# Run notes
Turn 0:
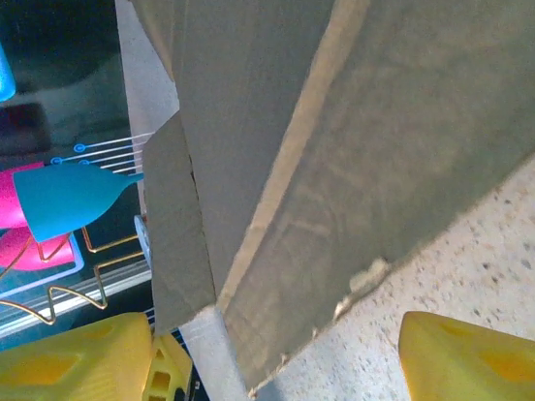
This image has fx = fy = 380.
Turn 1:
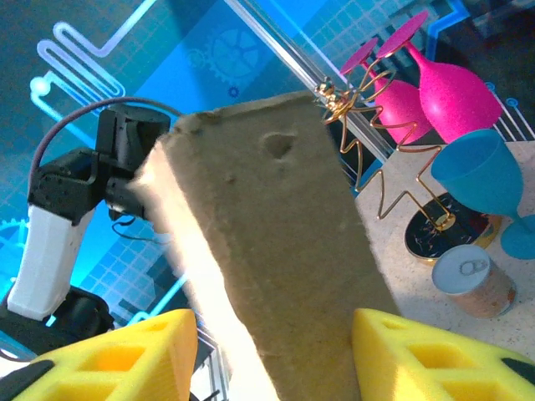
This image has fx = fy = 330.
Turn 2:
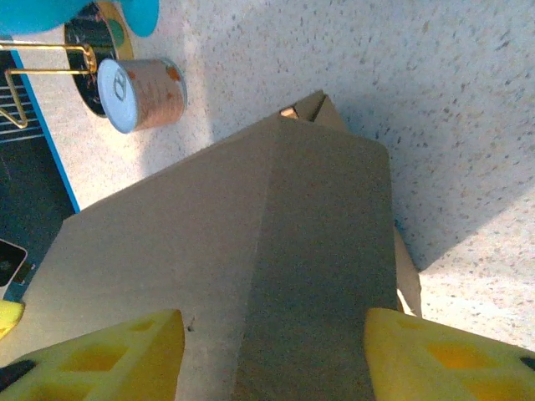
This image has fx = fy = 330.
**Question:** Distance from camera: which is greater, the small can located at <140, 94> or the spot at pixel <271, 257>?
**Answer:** The farther one is the small can located at <140, 94>.

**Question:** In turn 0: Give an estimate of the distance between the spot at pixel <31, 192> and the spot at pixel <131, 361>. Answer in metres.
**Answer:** My estimate is 0.388 m.

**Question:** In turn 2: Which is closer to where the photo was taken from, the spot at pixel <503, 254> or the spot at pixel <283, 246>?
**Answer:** Should be the spot at pixel <283, 246>.

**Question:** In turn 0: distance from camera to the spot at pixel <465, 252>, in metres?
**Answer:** Maybe 0.139 m.

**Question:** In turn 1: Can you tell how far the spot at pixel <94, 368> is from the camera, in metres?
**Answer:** 0.069 m or so.

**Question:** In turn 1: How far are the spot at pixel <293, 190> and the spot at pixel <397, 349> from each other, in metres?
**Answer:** Best guess: 0.046 m.

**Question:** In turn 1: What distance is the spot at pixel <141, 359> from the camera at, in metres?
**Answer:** It's roughly 0.064 m from the lens.

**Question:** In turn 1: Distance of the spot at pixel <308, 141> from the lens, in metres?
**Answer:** Approximately 0.097 m.

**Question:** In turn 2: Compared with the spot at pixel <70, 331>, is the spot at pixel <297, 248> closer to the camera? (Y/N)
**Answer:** Y.

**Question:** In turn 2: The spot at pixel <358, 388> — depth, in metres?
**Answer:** Roughly 0.091 m.

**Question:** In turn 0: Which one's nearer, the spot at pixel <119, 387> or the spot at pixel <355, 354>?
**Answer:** The spot at pixel <119, 387> is closer.

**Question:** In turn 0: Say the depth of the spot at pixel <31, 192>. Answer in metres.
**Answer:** I'd say 0.400 m.

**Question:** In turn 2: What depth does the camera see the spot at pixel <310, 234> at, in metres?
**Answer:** The camera is 0.112 m from the spot at pixel <310, 234>.

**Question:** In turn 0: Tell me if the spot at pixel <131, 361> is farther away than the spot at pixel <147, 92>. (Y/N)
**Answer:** N.

